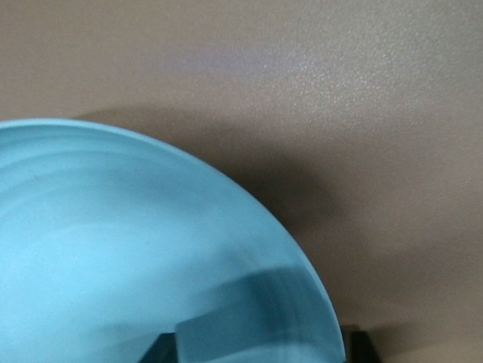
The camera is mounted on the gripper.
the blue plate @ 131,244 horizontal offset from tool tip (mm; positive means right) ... -53
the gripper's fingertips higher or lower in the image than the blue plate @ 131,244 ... lower
